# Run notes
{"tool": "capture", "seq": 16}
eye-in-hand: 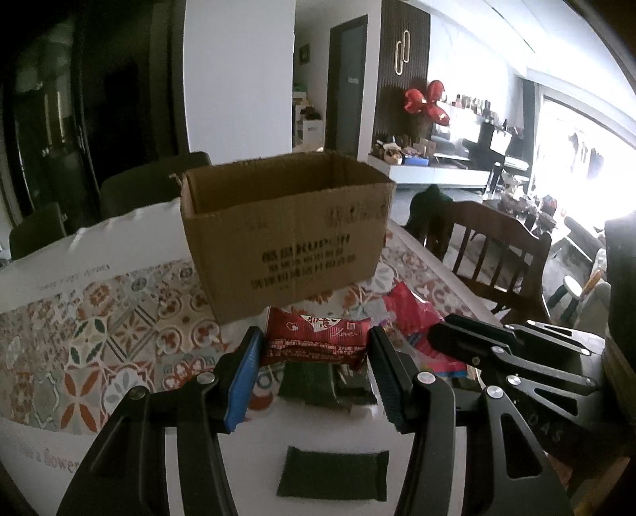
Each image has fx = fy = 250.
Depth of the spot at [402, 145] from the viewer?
226 cm
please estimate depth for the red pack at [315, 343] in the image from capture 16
11 cm
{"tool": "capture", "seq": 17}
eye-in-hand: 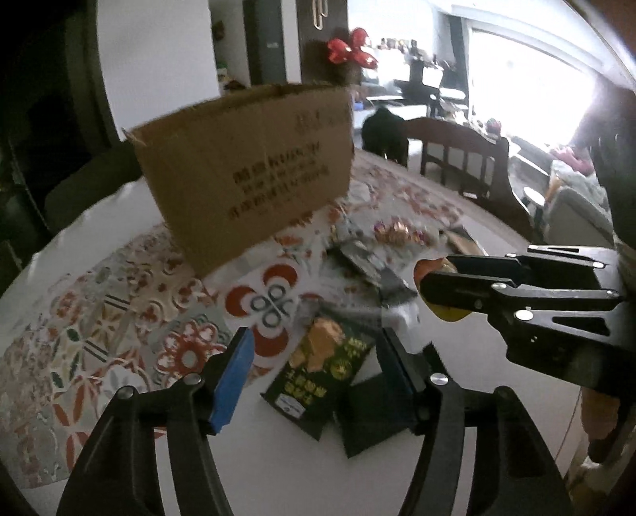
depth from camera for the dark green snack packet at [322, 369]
15 cm
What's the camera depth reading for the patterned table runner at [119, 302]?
22 cm
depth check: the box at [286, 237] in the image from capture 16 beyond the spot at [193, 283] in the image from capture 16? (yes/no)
No
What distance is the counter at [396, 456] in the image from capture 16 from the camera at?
17 cm
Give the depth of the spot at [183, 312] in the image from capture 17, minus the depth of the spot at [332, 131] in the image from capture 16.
-291 cm
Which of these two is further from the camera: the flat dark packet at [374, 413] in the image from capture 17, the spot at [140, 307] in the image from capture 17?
The spot at [140, 307] in the image from capture 17
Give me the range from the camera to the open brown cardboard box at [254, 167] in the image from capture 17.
20 cm
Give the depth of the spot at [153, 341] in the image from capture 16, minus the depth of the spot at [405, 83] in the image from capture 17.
-239 cm
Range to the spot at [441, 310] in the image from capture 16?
31 cm
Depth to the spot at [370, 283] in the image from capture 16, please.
35 cm
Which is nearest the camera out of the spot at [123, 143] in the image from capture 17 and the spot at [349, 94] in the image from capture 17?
The spot at [349, 94] in the image from capture 17
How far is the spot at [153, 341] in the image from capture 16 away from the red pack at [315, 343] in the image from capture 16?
26 cm
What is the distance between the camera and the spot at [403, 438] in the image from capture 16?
19 cm
